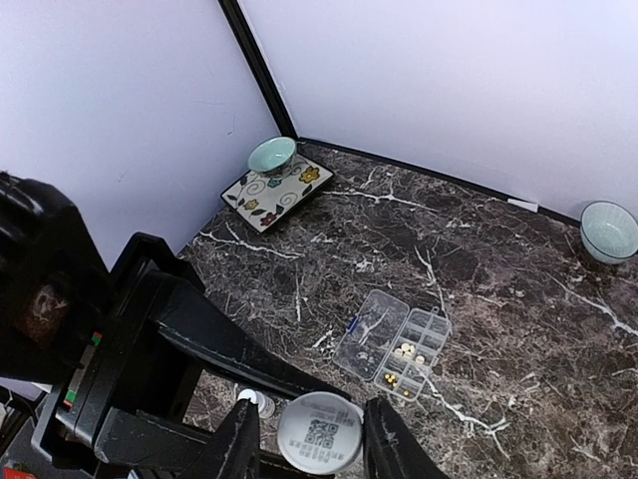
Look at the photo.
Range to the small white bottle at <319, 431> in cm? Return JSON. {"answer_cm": 8.9}
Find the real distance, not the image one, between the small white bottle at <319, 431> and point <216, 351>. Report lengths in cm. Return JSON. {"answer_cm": 4.5}
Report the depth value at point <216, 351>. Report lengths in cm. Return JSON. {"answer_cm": 11.1}
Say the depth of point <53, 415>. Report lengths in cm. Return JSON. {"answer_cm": 8.7}
